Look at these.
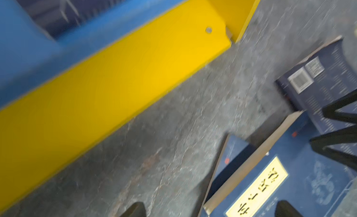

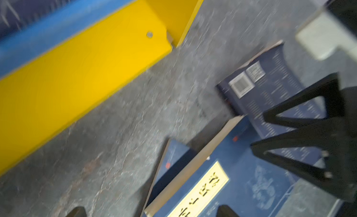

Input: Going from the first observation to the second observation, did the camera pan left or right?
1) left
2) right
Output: 2
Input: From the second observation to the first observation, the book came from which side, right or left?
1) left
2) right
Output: 1
